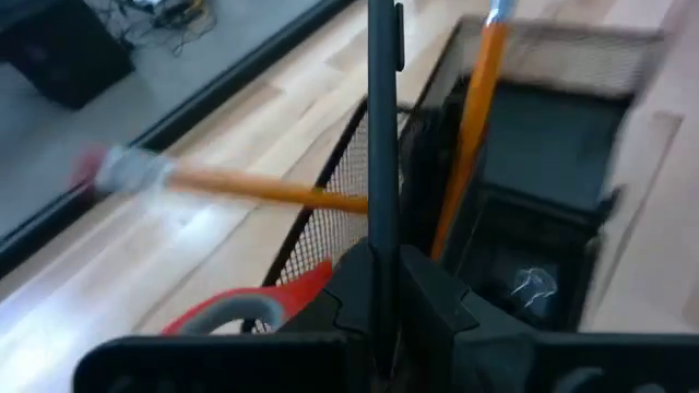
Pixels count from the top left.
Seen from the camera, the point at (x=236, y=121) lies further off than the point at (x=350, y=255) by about 254 mm.
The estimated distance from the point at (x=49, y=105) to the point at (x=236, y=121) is 2680 mm.
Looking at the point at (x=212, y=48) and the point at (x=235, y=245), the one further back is the point at (x=212, y=48).
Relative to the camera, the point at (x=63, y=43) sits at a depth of 1990 mm.
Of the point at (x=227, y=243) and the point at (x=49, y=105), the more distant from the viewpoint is the point at (x=49, y=105).
